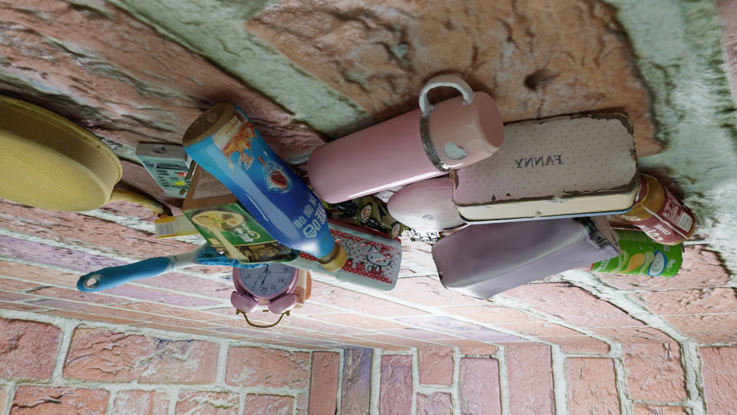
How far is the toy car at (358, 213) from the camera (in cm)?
70.2
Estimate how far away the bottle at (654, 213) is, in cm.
63.3
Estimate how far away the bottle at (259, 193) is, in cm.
54.4
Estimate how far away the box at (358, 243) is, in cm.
76.0
